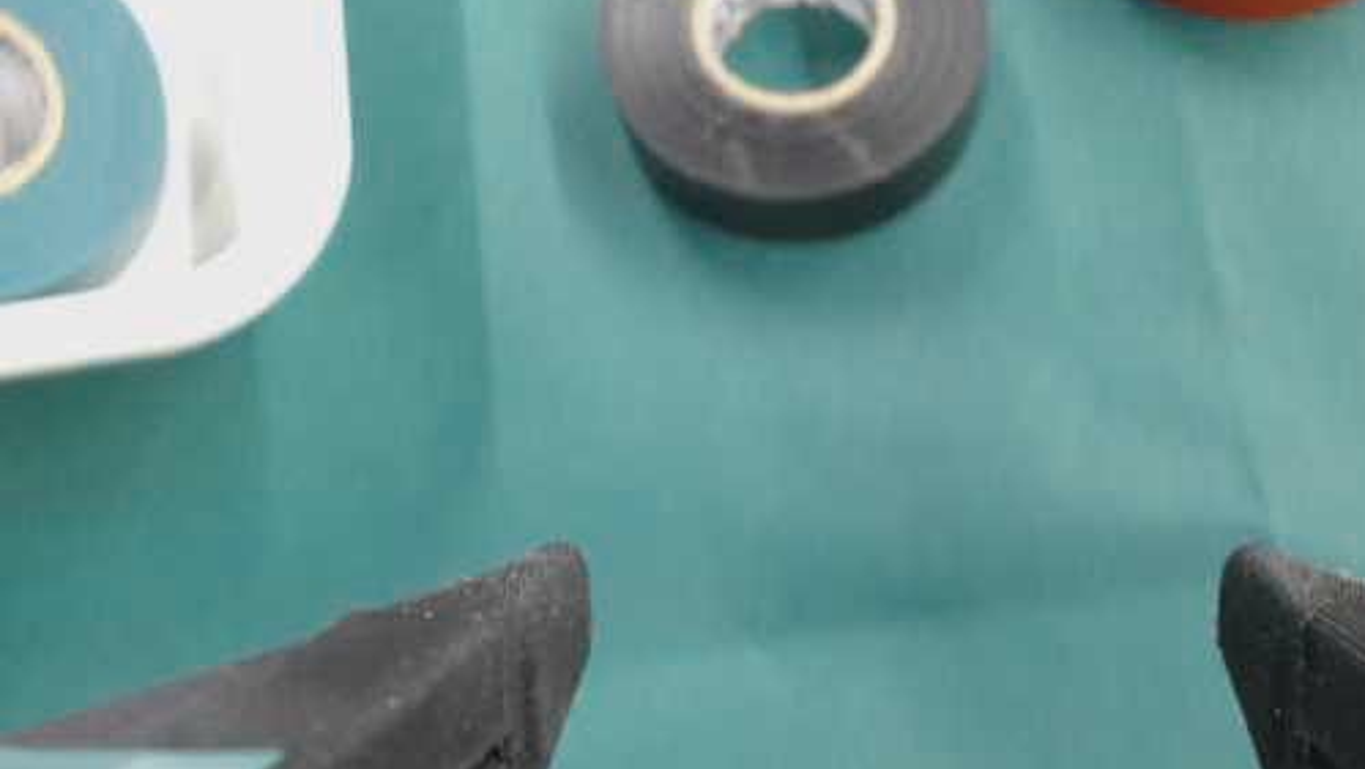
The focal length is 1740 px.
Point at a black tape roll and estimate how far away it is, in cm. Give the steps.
Location: (824, 162)
Opposite edges: (605, 57), (986, 57)
Span in pixels = 986 - 605 = 381 px
Real span ≈ 6.8 cm
Depth = focal length · real span / span in pixels = 1740 · 6.8 / 381 = 31.1 cm
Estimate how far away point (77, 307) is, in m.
0.279
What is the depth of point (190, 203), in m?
0.326
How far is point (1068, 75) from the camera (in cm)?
33.0
